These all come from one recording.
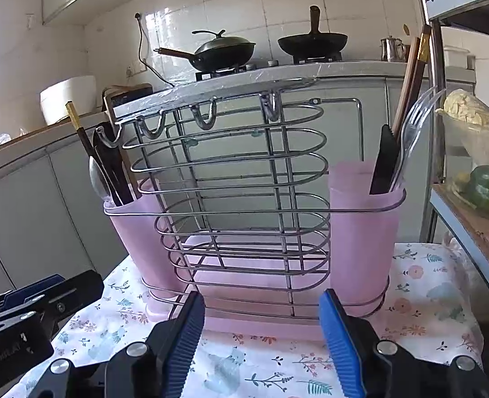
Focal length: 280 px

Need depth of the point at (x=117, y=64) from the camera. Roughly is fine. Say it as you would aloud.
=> one hundred fifty-four centimetres
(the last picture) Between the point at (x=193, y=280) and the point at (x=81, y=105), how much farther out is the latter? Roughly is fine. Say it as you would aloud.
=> eighty-four centimetres
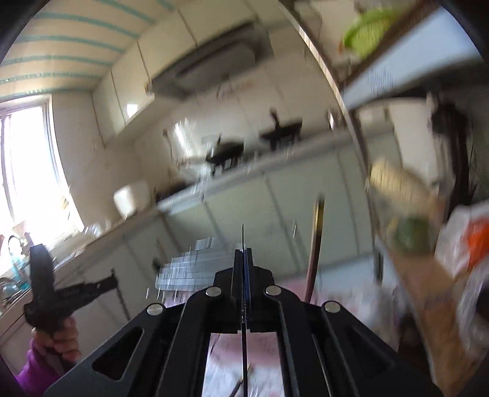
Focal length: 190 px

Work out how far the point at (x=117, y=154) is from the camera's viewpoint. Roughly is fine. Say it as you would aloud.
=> one hundred fifty-four centimetres
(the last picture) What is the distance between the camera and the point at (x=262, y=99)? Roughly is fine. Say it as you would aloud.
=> one hundred thirty-one centimetres
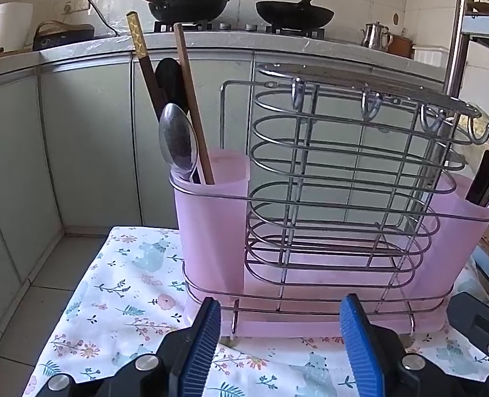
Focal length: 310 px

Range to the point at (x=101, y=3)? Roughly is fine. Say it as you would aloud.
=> one hundred twenty-two centimetres
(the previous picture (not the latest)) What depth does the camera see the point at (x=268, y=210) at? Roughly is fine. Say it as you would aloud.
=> one hundred two centimetres
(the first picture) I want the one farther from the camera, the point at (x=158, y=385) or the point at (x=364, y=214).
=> the point at (x=364, y=214)
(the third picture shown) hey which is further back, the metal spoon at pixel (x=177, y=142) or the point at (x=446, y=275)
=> the point at (x=446, y=275)
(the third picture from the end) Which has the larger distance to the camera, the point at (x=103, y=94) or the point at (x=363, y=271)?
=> the point at (x=103, y=94)
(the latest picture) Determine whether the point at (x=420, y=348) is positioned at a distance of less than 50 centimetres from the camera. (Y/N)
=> Y
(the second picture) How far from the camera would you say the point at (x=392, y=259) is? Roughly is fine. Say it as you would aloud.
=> thirty-two centimetres
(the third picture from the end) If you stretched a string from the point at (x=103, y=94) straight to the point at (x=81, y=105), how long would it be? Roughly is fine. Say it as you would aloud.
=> fourteen centimetres
